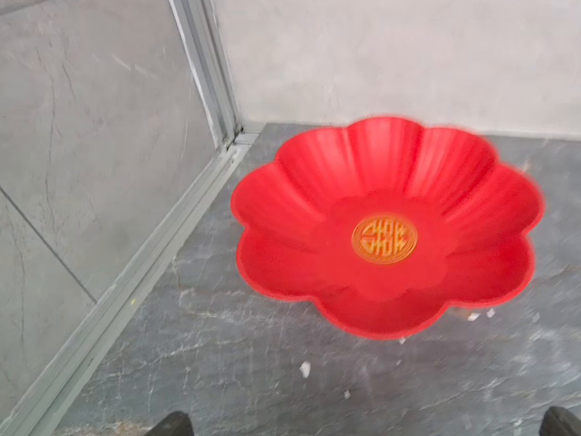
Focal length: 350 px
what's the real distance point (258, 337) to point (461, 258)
~176mm
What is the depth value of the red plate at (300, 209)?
~347mm
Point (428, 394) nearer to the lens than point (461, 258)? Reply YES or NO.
YES
